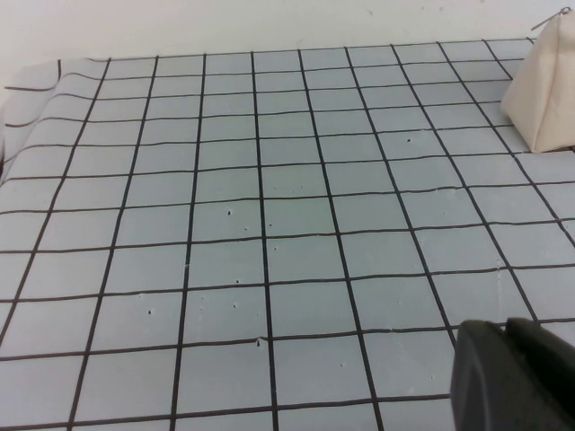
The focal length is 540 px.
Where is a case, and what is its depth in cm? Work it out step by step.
Pixel: (546, 88)
Edge pixels: (537, 38), (537, 152)
Span in the image = 152 − 38 = 114 px
True span ≈ 10.6 cm
Depth = focal length × true span ÷ span in the image = 540 × 10.6 ÷ 114 = 50.2 cm
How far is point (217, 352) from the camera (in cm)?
36.0
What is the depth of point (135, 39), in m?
0.683
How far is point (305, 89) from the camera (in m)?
0.634
